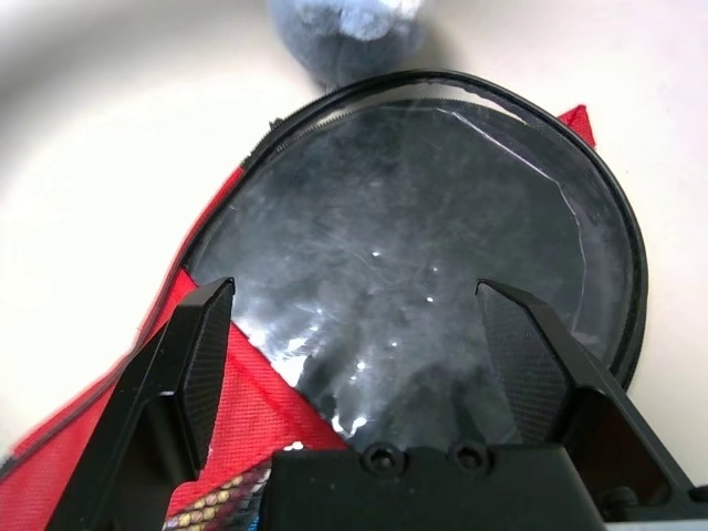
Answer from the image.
How far is pixel <578, 368> from me, looking through this camera? (Unit: inches) Use a full sentence. -> From where the picture was taken, pixel <578, 368> is about 3.4 inches away.
what's the real distance pixel <240, 198> to pixel <578, 368>
(Unit: inches) Use a full sentence. -> The distance from pixel <240, 198> to pixel <578, 368> is 6.8 inches.
Give me the depth of pixel <240, 198>. (Unit: inches) Use a full sentence. -> Along the camera's viewing axis, pixel <240, 198> is 8.6 inches out.
